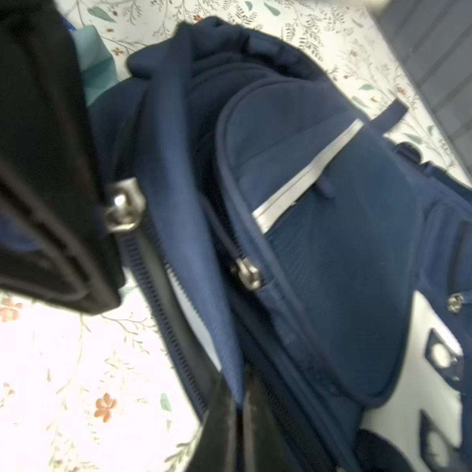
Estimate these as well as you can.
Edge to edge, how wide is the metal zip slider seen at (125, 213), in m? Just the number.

0.011

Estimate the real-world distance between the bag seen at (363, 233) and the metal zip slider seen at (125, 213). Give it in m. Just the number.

0.139

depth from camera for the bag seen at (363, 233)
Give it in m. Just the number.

0.165

